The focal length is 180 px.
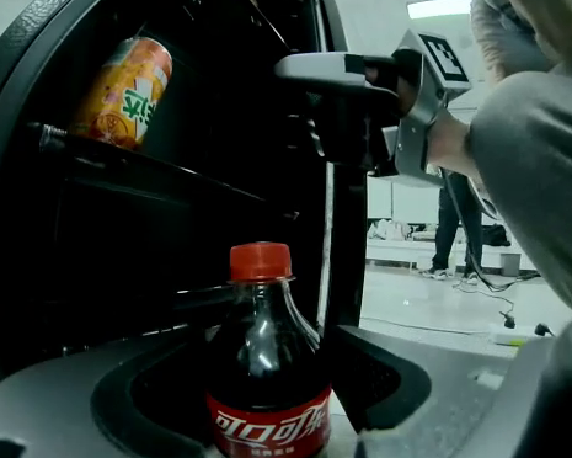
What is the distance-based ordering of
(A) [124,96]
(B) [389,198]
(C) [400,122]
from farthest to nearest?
1. (B) [389,198]
2. (C) [400,122]
3. (A) [124,96]

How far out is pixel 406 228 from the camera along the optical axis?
2.530 m

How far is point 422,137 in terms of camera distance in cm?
13.9

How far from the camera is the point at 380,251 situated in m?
2.632

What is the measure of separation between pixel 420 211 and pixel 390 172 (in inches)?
122.23

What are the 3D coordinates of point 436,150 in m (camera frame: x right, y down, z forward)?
(0.149, -0.077, 0.152)

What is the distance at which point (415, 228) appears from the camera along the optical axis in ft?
8.393

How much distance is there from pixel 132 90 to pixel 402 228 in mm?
3052

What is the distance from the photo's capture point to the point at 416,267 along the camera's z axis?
2.287m

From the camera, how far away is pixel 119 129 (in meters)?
0.096

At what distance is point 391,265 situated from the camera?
98.57 inches

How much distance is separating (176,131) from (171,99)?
7.8cm

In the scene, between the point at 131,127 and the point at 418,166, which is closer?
the point at 131,127

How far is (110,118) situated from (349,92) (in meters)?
0.192

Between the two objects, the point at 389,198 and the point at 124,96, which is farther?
the point at 389,198

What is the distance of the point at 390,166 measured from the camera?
0.157m

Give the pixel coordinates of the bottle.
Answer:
(268, 410)

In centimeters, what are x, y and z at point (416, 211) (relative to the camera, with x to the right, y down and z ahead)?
(201.1, -28.1, 259.0)
